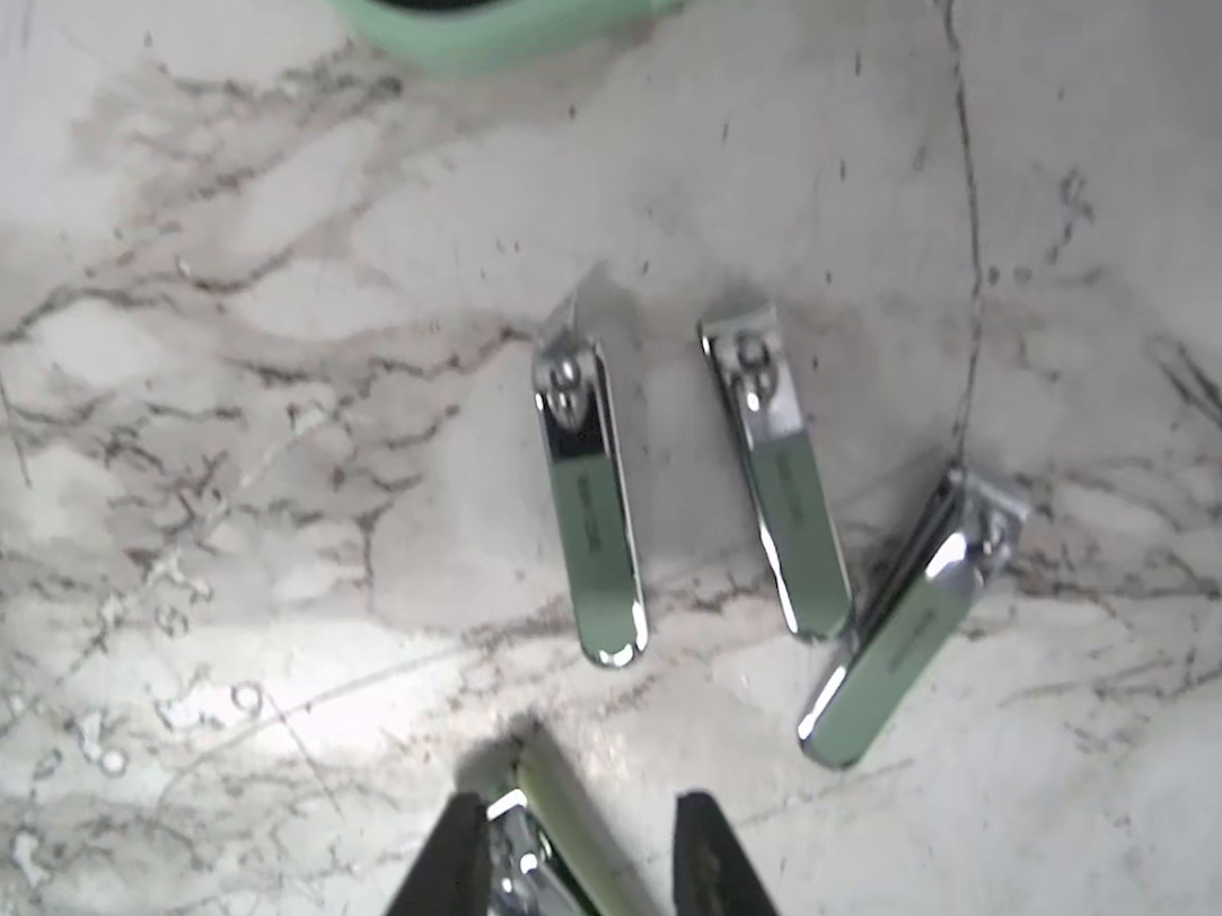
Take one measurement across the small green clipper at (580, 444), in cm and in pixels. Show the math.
Real span ~ 5.9 cm
Endpoints: (560, 310), (615, 667)
Span in pixels = sqrt((615 - 560)**2 + (667 - 310)**2) = 361 px
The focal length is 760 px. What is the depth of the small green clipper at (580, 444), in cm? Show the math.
Depth = focal length * real span / span in pixels = 760 * 5.9 / 361 = 12.4 cm
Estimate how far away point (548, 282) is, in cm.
12.8
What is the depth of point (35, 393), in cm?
13.2
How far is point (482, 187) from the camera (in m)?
0.13
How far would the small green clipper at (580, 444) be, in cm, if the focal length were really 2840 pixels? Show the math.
Depth = focal length * real span / span in pixels = 2840 * 5.9 / 361 = 46.4 cm
